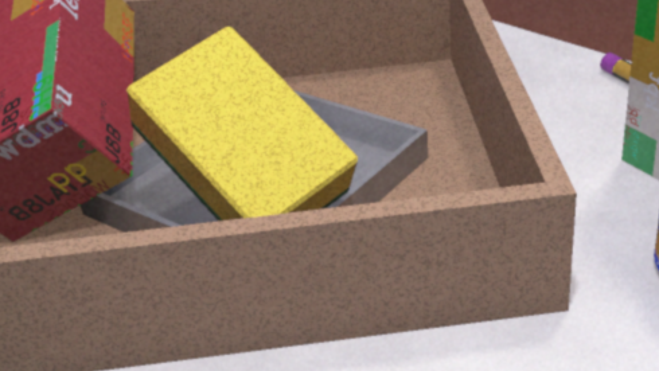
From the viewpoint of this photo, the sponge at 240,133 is 516 mm away.
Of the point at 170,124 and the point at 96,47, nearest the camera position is the point at 170,124.
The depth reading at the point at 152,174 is 631 mm.
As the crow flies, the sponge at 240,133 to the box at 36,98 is 112 mm.
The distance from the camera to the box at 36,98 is 532 mm.
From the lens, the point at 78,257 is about 452 mm away.
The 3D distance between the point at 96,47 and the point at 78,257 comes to 186 mm.
